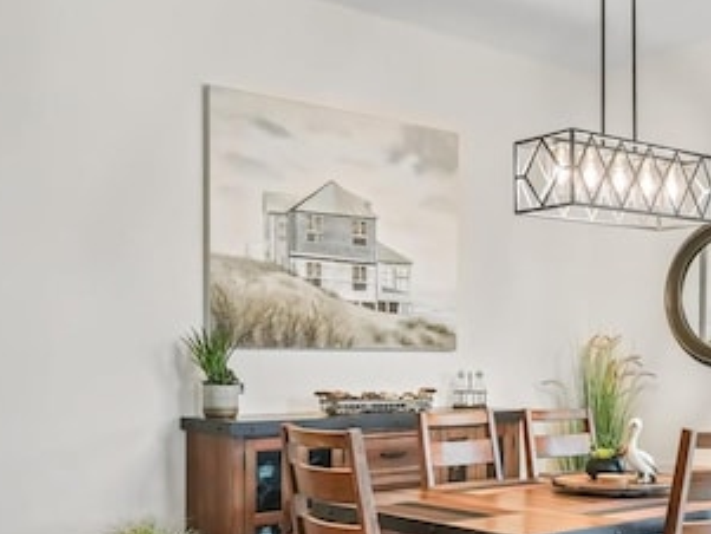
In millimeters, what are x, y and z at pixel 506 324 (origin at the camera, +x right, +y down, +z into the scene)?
(836, 319, 5654)

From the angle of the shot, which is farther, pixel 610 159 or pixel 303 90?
pixel 303 90

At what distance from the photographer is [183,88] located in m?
4.63

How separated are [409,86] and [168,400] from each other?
2.06m

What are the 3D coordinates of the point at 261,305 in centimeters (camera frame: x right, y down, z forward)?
(-42, 18, 471)

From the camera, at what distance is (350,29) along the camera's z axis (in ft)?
17.0

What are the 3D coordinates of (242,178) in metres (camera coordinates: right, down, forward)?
(-0.50, -0.38, 4.72)

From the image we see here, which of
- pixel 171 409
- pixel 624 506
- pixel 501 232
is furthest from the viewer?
pixel 501 232

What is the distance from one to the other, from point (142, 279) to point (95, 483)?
2.82 ft

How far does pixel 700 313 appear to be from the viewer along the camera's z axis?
547 cm

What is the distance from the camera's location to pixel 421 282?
5.27 m

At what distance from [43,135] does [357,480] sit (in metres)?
2.30

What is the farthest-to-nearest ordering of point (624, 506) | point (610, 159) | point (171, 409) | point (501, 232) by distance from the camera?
point (501, 232) > point (171, 409) > point (610, 159) > point (624, 506)

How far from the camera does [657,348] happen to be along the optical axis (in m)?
5.68

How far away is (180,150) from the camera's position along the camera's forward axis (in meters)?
4.60

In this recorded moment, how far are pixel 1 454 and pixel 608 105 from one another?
3912mm

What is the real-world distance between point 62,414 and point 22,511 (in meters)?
0.40

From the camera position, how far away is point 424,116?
541 cm

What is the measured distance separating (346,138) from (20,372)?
6.15 feet

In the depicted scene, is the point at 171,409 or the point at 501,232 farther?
the point at 501,232

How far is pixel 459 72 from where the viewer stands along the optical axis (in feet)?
18.4

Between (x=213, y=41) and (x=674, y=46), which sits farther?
(x=674, y=46)

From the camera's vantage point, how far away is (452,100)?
5.56 metres
